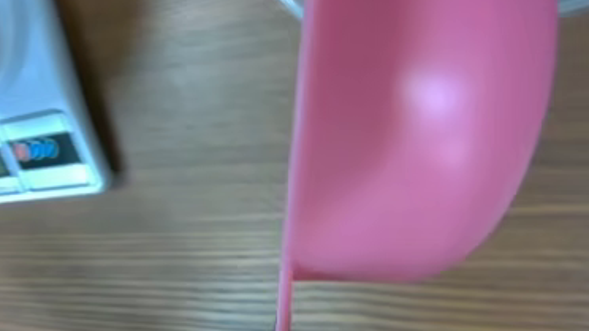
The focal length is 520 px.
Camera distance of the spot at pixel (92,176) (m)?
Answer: Roughly 0.348 m.
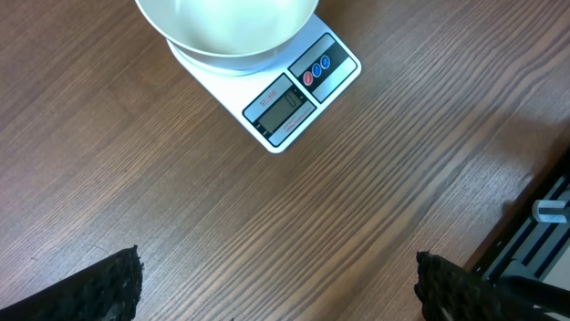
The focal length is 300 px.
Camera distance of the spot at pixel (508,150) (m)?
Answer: Roughly 0.373 m.
